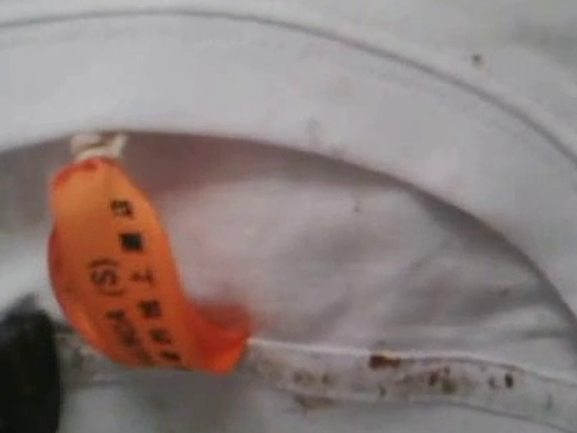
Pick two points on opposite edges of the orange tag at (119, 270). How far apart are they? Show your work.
Actual size ≈ 3.5 cm
Opposite edges: (51, 183), (199, 371)
Size in pixels = √((199 − 51)² + (371 − 183)²) = 239 px
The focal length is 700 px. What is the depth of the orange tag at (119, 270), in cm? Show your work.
Depth = focal length × actual size ÷ size in pixels = 700 × 3.5 ÷ 239 = 10.3 cm
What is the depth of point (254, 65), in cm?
10.5
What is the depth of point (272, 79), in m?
0.10
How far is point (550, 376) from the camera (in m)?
0.12
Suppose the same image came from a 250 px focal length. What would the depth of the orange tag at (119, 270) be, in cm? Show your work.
Depth = focal length × actual size ÷ size in pixels = 250 × 3.5 ÷ 239 = 3.7 cm
